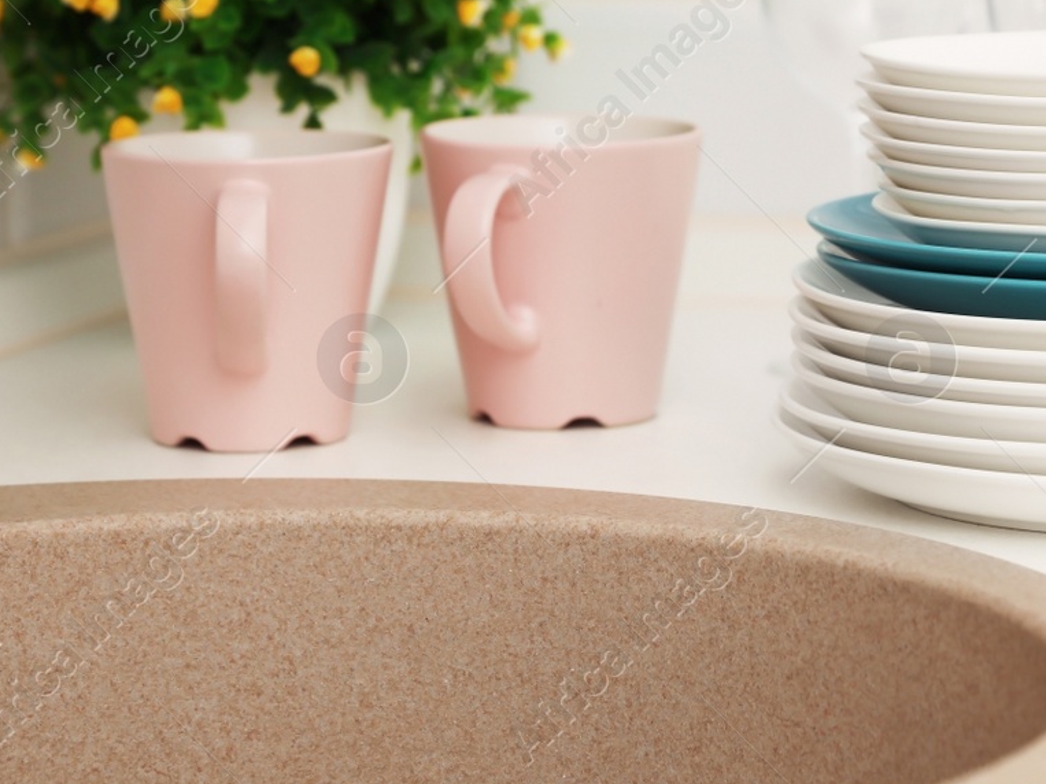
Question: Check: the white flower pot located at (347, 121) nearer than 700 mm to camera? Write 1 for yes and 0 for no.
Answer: 0

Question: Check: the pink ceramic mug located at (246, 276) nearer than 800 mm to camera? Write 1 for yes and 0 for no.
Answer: 0

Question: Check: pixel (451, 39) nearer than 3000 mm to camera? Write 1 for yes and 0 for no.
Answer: 1

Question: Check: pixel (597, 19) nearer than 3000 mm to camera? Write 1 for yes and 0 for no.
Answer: 1

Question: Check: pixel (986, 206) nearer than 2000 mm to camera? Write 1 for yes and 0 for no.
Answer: 1

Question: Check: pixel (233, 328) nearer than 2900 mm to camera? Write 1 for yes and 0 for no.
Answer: 1

